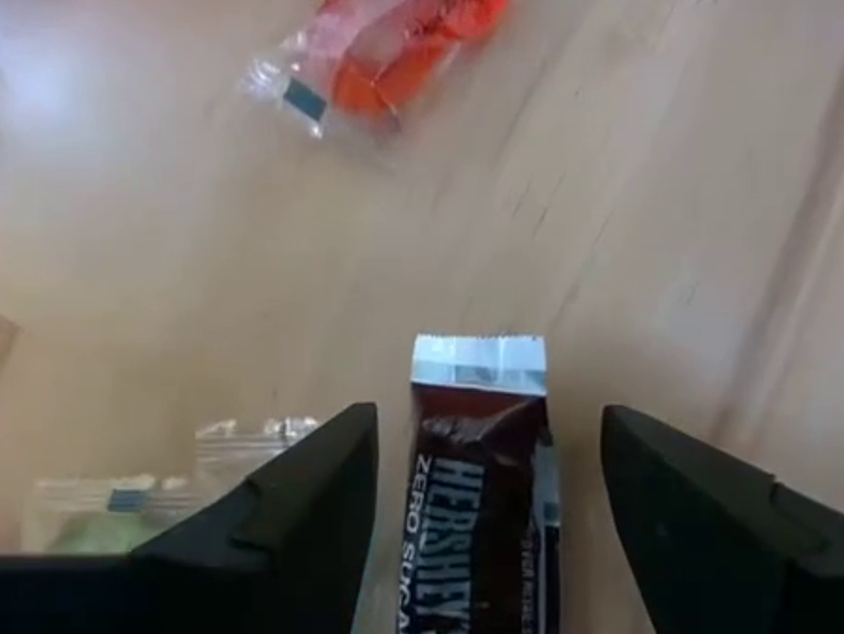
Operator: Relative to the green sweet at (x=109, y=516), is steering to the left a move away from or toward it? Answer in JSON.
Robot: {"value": "toward"}
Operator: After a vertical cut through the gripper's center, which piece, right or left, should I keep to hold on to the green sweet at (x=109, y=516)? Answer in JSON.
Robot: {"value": "left"}
